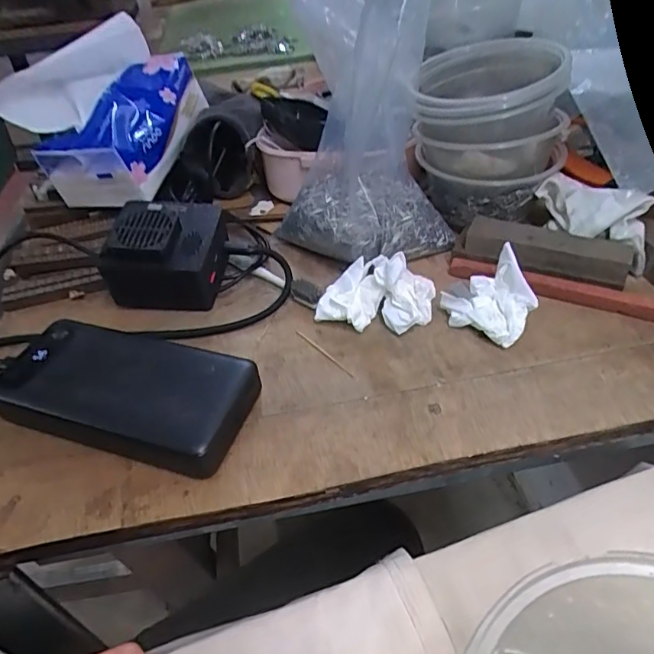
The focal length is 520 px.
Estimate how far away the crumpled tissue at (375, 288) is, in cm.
35.6
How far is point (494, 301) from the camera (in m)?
0.318
